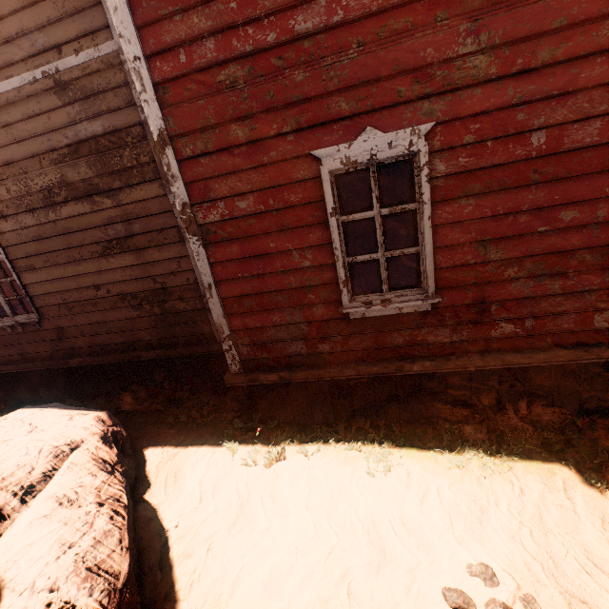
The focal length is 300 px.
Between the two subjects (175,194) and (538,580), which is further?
(175,194)

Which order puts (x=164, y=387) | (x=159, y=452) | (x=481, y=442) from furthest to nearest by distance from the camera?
(x=164, y=387)
(x=159, y=452)
(x=481, y=442)

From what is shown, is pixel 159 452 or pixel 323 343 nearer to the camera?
pixel 323 343

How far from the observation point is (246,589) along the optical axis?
103 inches

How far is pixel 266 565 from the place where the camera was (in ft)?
8.96

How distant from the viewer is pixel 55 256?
4.84 metres

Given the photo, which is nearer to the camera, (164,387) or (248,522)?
(248,522)

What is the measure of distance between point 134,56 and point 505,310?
14.0 ft

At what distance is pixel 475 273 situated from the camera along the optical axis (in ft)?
9.90

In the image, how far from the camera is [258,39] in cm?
257

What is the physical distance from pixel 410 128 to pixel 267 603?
416 cm

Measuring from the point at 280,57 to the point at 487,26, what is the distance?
1620 millimetres

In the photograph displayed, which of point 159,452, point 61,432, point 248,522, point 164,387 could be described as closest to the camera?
point 248,522

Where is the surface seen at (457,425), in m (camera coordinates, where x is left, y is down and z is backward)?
(-1.86, 1.48, -3.71)

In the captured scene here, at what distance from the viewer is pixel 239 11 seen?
8.27 feet

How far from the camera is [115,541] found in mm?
2572

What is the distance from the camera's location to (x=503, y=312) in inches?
123

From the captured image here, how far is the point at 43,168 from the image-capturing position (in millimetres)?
4316

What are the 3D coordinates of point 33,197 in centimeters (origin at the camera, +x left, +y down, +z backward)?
(401, -158, -451)

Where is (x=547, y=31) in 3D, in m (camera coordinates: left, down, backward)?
(-1.81, -2.03, -2.27)

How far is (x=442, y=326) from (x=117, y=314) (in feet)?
16.2

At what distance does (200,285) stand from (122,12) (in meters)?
2.97

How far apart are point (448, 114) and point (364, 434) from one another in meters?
3.56
